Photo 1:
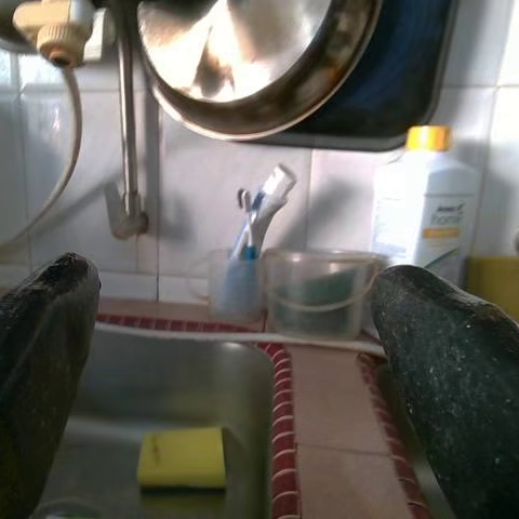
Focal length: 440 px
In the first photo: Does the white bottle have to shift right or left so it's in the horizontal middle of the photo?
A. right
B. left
B
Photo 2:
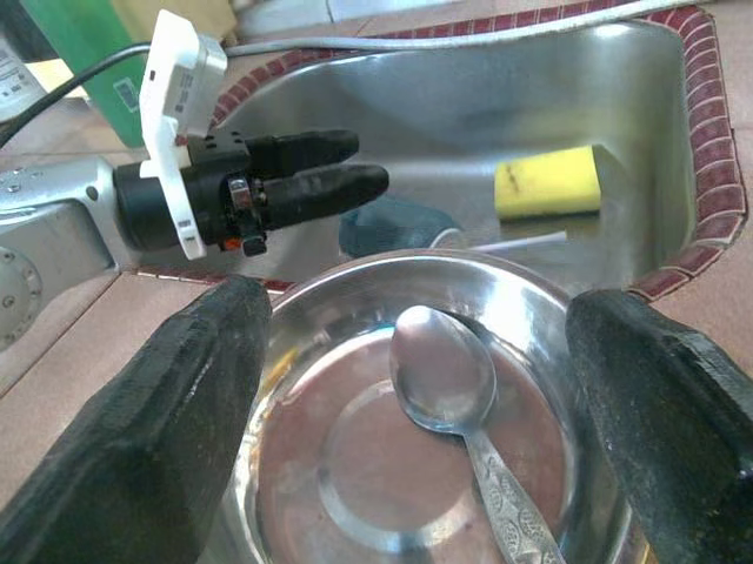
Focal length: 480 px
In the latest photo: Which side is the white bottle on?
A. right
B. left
B
